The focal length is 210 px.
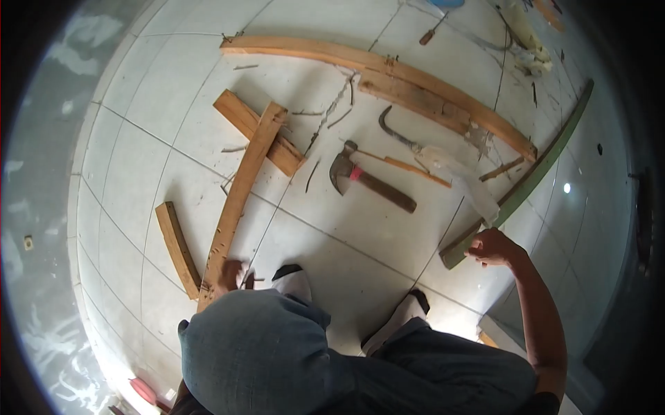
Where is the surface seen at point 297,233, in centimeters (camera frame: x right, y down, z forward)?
(-6.9, 3.2, 50.8)

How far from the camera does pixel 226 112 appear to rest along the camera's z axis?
1.438 ft

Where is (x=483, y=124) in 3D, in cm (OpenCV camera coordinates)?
(43.8, -26.9, 43.4)

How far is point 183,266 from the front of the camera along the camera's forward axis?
0.501 m

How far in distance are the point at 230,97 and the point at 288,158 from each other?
0.235m

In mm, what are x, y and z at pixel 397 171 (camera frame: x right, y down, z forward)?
(166, -113, 470)

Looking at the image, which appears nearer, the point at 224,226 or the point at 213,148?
the point at 224,226

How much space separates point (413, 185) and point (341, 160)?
18.0cm

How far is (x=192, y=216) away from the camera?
511 millimetres

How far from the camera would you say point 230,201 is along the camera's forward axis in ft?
1.413

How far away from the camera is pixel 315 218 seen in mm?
502

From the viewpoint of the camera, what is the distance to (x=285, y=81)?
1.486 feet

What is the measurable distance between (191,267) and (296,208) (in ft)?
1.169

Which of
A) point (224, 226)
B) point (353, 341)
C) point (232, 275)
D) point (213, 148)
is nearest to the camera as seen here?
point (232, 275)

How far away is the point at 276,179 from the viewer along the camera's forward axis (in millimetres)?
493

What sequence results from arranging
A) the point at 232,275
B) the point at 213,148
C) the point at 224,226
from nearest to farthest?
1. the point at 232,275
2. the point at 224,226
3. the point at 213,148

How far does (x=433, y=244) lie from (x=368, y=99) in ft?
1.290

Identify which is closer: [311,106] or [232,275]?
[232,275]

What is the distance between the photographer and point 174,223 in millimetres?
496

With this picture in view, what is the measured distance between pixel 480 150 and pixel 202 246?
0.818m

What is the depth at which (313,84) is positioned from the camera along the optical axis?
452mm

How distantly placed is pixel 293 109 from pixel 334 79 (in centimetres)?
12.7

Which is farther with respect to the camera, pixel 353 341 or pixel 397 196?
pixel 353 341
